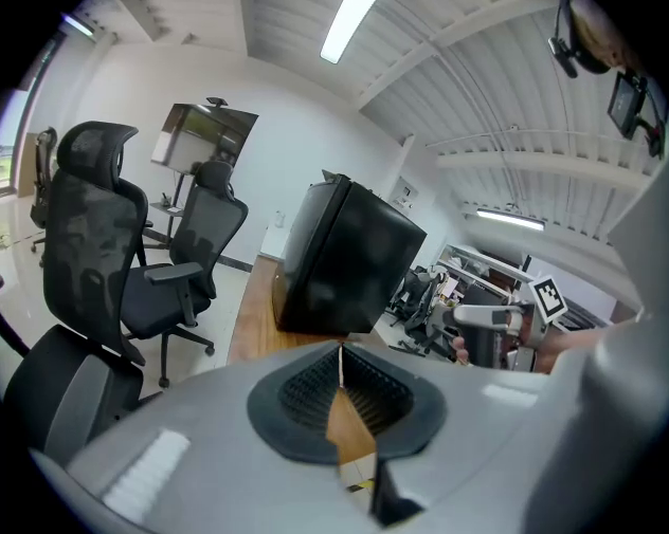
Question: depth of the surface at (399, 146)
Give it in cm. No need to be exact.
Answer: It's 202 centimetres away.

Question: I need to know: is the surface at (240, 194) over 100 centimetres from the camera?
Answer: yes

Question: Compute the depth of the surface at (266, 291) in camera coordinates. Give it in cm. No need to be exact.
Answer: I'd say 64 centimetres.

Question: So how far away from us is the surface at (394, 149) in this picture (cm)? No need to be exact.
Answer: It's about 202 centimetres away.

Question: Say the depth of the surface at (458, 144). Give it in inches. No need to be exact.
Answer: 60 inches.

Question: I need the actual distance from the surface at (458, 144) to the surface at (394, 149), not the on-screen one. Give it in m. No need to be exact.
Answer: Just about 0.96 metres.

